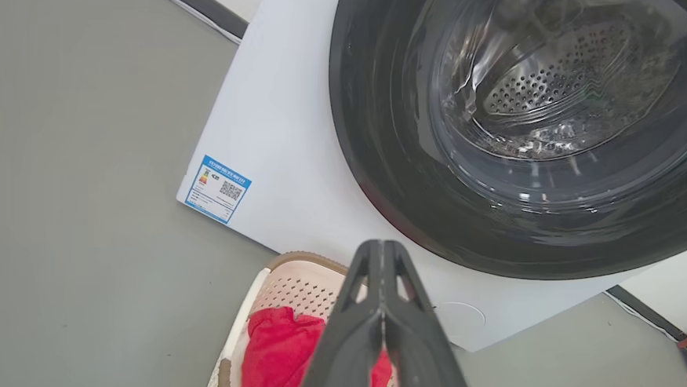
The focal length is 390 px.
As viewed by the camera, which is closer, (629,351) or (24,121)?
(24,121)

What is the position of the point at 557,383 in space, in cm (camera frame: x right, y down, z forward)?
(50.5, 45.3, 86.0)

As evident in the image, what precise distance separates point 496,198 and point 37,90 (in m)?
0.72

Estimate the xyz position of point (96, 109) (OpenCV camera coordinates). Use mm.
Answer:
(-409, -139, 677)

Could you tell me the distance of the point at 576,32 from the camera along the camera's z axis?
1.235 ft

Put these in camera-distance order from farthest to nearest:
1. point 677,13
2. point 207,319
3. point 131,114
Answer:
point 131,114 > point 207,319 > point 677,13

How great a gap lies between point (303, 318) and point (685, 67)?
1.820ft

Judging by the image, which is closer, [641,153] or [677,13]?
[677,13]

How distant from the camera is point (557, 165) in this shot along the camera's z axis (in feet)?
1.54

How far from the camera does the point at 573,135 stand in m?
0.45

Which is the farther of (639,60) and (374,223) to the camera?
(374,223)

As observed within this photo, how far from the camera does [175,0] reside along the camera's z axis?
97.3 cm

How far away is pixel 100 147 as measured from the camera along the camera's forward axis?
2.092 feet

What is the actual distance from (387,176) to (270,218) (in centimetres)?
22.5

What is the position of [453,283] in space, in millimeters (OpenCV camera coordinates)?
(181, 150, 626)

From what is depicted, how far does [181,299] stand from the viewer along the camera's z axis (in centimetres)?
55.0

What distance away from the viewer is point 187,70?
850mm

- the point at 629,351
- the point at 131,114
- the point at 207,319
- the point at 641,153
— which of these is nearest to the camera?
the point at 641,153

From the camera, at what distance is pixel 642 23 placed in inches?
13.80

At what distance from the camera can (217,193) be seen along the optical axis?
23.25 inches

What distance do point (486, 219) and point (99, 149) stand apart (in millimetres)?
590

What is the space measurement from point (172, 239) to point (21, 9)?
0.53 m

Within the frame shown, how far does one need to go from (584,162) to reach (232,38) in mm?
835
